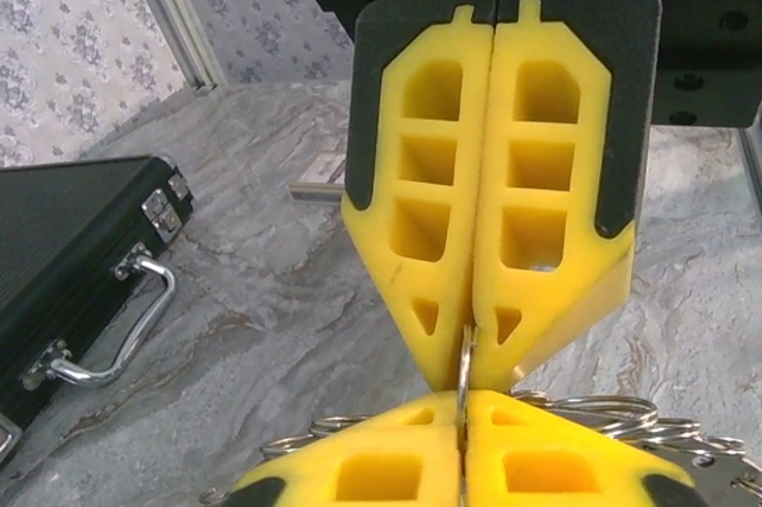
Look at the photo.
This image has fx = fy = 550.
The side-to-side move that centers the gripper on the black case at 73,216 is 29.2 centimeters left.
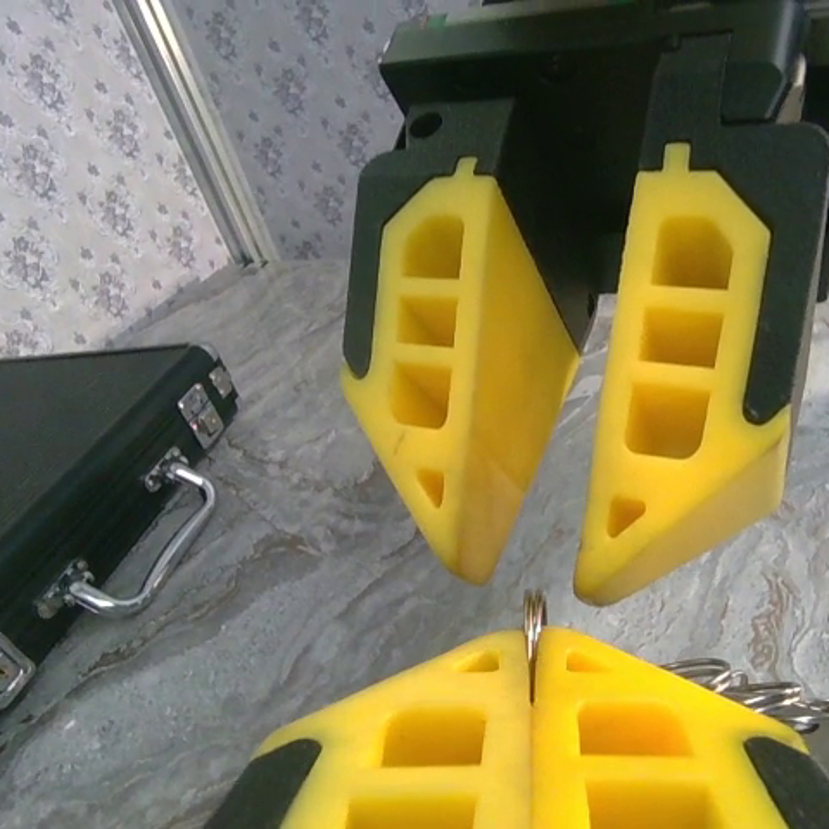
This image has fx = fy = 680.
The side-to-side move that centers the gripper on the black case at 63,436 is 28.5 centimeters left.
